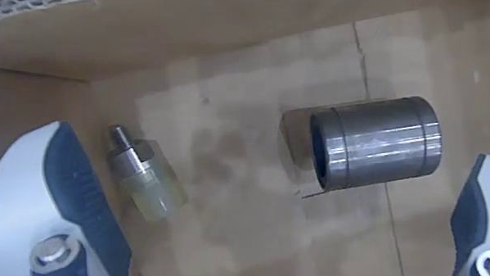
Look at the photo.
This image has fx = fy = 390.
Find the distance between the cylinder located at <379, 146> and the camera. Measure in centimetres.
Around 21.6 cm.
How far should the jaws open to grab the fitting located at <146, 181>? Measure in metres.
Close to 0.028 m.
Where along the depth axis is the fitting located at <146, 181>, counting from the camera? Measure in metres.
About 0.213 m.
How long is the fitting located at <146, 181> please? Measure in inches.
Roughly 2.4 in at its longest.
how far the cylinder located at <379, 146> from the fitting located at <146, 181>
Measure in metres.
About 0.130 m, straight-line.
